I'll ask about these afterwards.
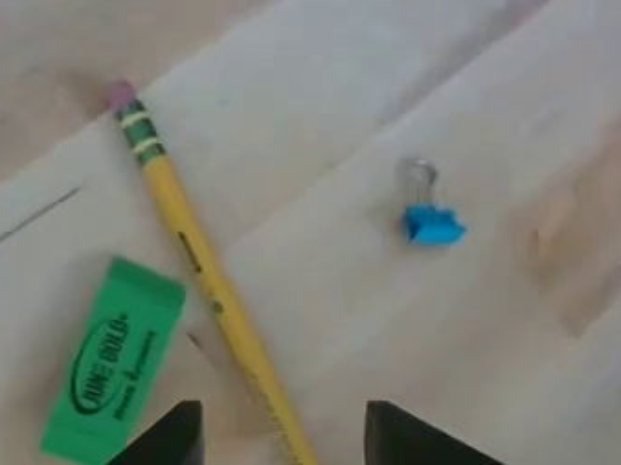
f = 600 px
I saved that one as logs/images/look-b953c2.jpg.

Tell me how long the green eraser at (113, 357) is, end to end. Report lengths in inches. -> about 1.9 in
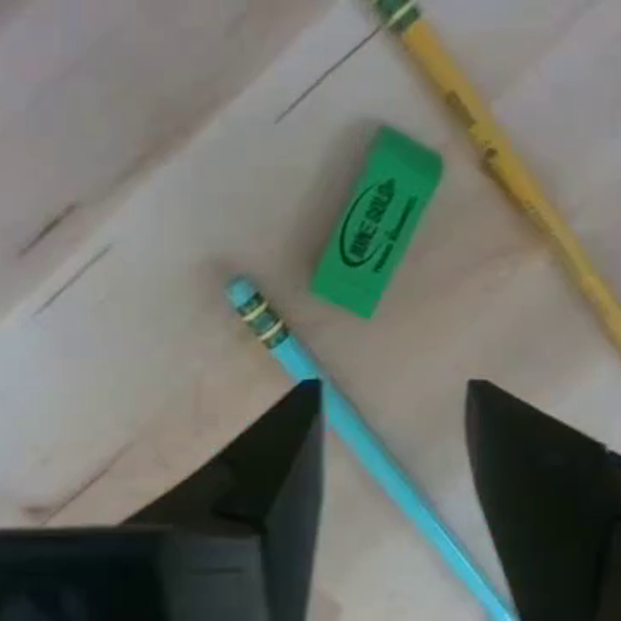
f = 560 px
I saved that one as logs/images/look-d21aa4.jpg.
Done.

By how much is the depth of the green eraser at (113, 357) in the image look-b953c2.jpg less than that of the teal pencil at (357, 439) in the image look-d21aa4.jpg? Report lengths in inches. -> 1.1 in
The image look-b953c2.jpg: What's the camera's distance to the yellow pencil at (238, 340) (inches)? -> about 5.9 in
